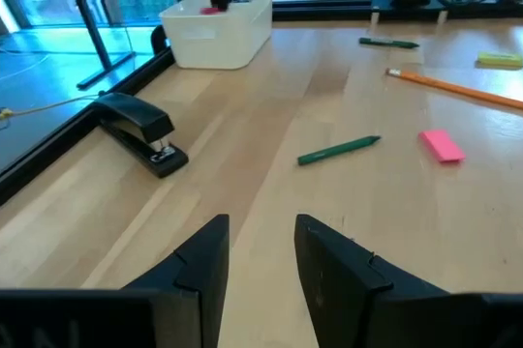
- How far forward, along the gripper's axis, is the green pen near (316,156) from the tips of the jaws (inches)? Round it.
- 7 inches.
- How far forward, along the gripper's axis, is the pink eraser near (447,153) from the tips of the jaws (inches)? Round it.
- 7 inches.
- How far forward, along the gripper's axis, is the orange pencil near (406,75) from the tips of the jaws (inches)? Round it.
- 13 inches.
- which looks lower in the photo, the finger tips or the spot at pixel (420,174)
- The finger tips.
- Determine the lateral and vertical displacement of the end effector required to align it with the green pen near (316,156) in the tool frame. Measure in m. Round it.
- Right 0.06 metres and down 0.03 metres.
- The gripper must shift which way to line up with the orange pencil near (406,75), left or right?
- Right.
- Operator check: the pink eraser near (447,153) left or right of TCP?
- Right.
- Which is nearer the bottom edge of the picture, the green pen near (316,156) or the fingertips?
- The fingertips.
